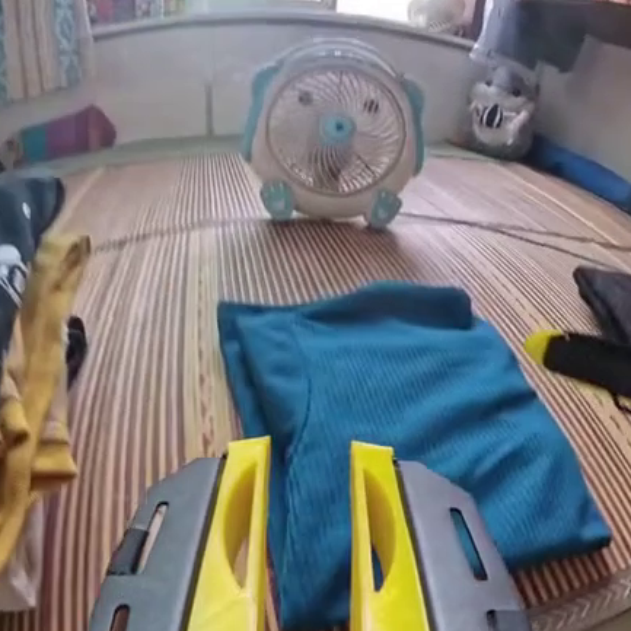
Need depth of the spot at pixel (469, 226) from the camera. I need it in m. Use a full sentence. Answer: From where the picture was taken, the spot at pixel (469, 226) is about 0.899 metres away.
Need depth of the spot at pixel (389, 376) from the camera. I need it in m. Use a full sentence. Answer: From where the picture was taken, the spot at pixel (389, 376) is about 0.409 metres away.
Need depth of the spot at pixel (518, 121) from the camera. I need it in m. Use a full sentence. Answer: From where the picture was taken, the spot at pixel (518, 121) is about 1.646 metres away.
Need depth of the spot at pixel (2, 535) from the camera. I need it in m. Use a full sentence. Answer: From where the picture was taken, the spot at pixel (2, 535) is about 0.183 metres away.
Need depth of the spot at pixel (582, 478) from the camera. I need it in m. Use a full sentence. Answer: From where the picture was taken, the spot at pixel (582, 478) is about 0.329 metres away.
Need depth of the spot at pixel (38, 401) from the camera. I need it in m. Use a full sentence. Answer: From where the picture was taken, the spot at pixel (38, 401) is about 0.275 metres away.
